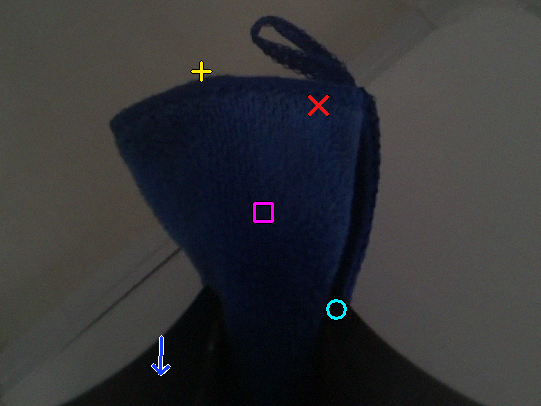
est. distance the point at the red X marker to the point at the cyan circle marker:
4 cm.
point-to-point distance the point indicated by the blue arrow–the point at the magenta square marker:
3 cm.
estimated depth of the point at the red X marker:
9 cm.
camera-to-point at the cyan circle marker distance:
9 cm.
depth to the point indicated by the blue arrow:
6 cm.
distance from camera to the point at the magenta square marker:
8 cm.
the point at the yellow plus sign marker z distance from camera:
21 cm.
